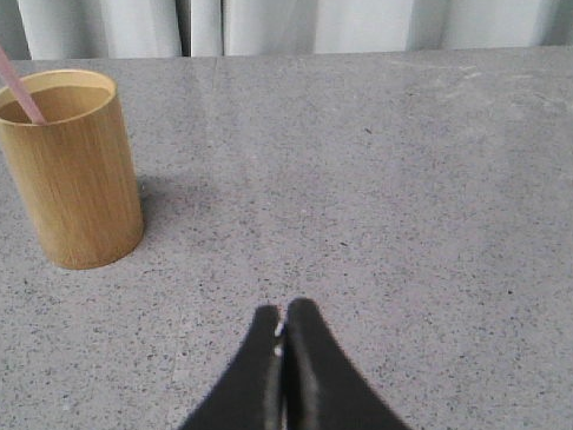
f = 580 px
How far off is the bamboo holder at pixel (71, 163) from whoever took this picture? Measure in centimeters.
38.2 centimeters.
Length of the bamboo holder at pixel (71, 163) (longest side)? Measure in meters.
0.147 meters or so.
